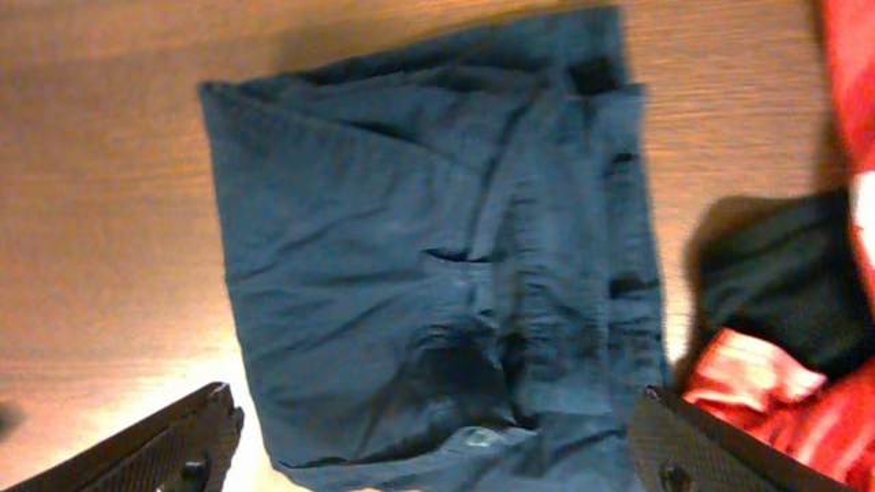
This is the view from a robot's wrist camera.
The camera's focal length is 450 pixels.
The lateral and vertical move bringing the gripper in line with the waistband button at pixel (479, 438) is 1 inch right and 4 inches down.
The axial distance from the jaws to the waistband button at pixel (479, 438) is 4 inches.
